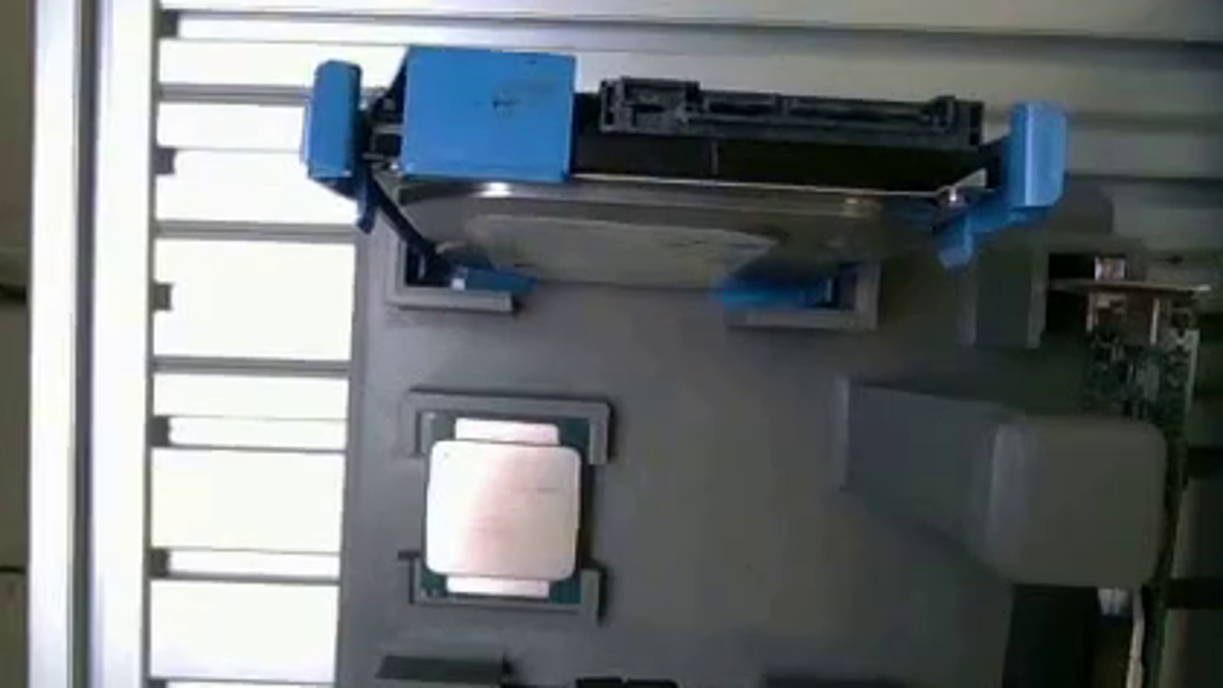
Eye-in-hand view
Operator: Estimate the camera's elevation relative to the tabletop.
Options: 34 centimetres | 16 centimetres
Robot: 34 centimetres
